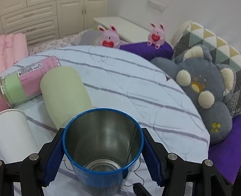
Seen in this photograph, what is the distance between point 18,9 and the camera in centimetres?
100.6

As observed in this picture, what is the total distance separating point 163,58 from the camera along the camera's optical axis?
0.77 meters

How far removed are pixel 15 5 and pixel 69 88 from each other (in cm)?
179.6

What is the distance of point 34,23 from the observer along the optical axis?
128.4 cm

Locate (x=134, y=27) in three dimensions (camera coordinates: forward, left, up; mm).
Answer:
(1336, -180, 782)

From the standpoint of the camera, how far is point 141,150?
0.301ft

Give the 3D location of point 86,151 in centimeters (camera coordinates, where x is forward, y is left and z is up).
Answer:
(12.9, 3.5, -5.6)

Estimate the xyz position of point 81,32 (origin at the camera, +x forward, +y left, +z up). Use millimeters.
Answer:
(1406, 447, 779)

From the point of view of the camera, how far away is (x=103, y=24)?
1295 millimetres

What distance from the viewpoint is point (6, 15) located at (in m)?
0.94

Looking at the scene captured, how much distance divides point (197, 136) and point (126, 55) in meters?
0.30

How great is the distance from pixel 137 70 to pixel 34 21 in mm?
1735

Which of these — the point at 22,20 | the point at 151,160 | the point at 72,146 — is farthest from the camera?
the point at 22,20

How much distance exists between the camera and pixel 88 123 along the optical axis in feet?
0.40

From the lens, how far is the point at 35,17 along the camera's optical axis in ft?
4.06

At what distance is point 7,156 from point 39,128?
0.09 meters

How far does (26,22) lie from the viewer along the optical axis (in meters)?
1.19

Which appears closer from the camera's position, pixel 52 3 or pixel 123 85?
pixel 123 85

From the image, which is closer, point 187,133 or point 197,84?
point 187,133

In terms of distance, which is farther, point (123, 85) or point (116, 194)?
point (123, 85)

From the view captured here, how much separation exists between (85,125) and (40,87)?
14.6cm

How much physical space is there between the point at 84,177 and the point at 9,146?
11.6 cm

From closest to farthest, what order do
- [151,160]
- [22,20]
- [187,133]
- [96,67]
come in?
[151,160], [187,133], [96,67], [22,20]
